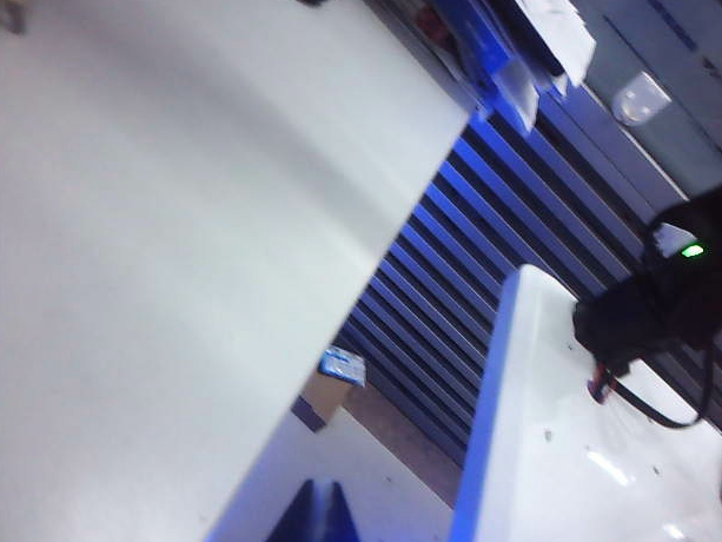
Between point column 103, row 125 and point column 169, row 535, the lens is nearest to point column 169, row 535.
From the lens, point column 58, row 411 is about 18 cm away.
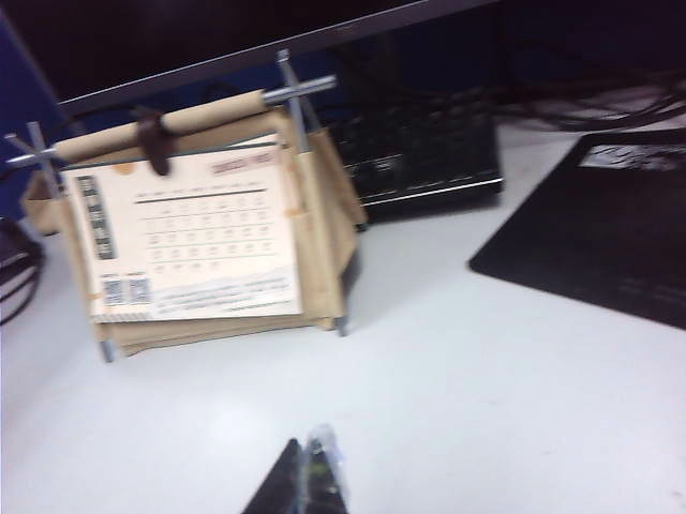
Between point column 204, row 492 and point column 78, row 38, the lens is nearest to point column 204, row 492.
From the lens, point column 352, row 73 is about 49 cm away.
